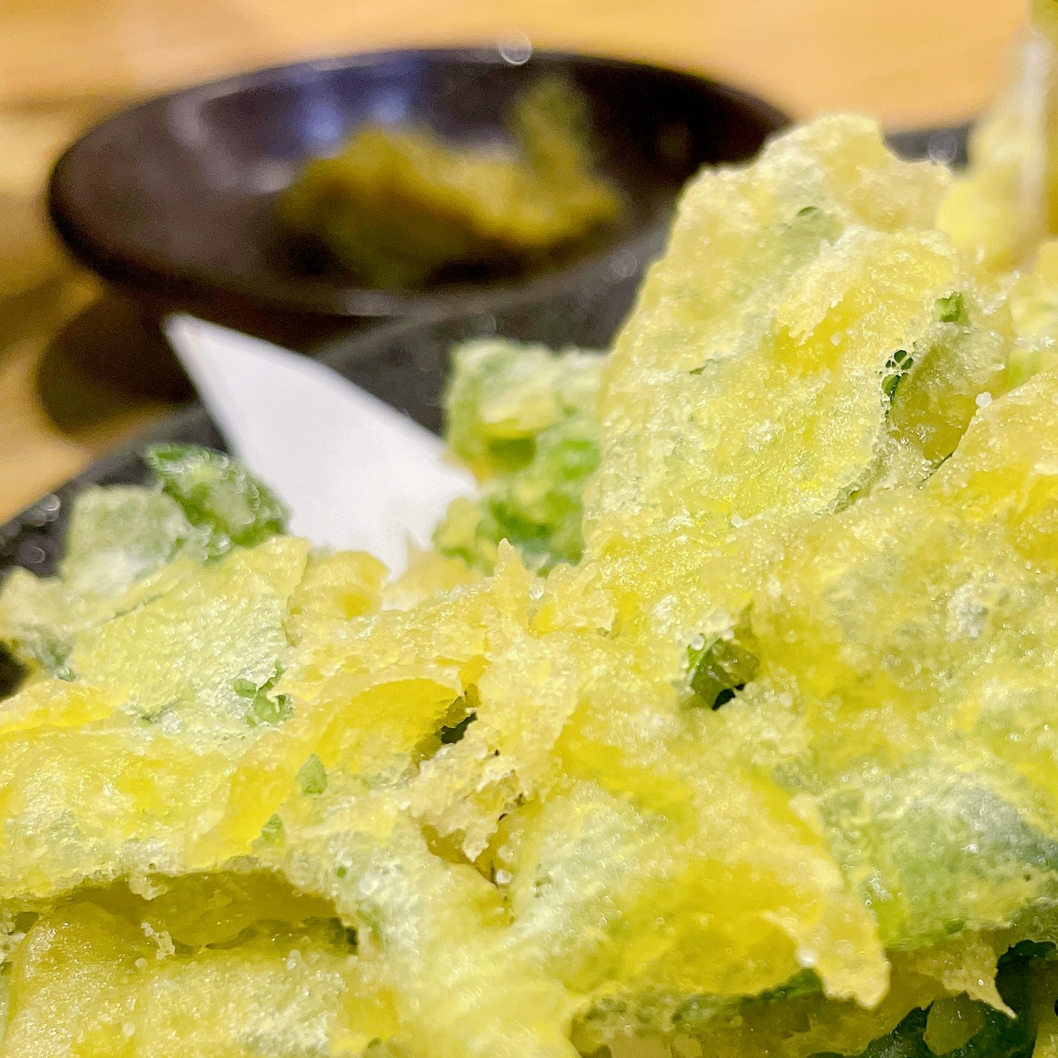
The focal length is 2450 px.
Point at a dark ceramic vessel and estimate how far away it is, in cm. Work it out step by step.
Position in the image: (271, 122)
Edges: (58, 217), (778, 122)
Size in the image = √((778 − 58)² + (217 − 122)²) = 726 px
Actual size ≈ 10.0 cm
Depth = focal length × actual size / size in the image = 2450 × 10.0 / 726 = 33.7 cm
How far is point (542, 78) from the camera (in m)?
0.359
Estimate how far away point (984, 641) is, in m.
0.160
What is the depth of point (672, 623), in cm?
16.3
